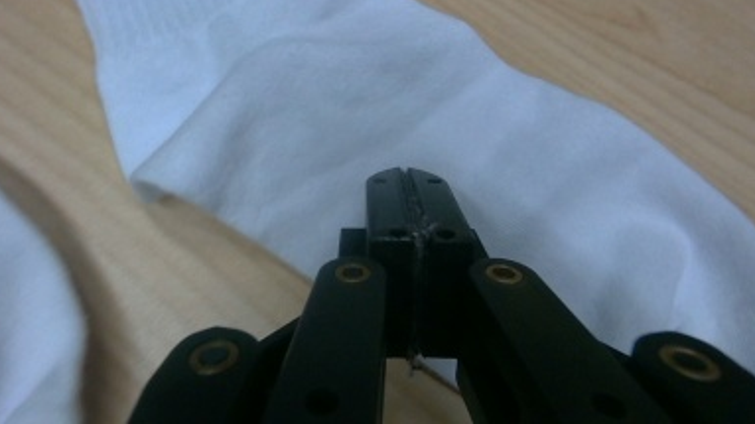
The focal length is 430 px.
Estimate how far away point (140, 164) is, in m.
0.110
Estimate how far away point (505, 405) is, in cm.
6.5
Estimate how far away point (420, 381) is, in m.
0.099
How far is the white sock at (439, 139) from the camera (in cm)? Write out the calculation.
Actual size ≈ 18.6 cm
Edges: (97, 55), (741, 213)
Size in pixels = √((741 − 97)² + (213 − 55)²) = 663 px
Distance = focal length × actual size ÷ size in pixels = 430 × 18.6 ÷ 663 = 12.1 cm
